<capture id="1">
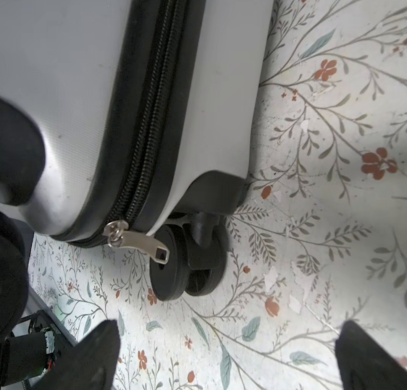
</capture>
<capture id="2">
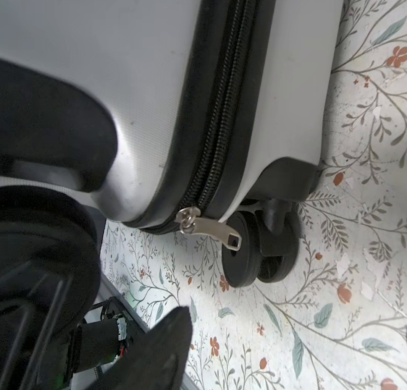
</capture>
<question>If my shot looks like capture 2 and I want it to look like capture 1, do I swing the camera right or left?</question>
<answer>Right.</answer>
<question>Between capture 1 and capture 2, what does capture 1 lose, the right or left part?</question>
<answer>Left.</answer>
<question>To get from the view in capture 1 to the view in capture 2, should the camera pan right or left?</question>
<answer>Left.</answer>
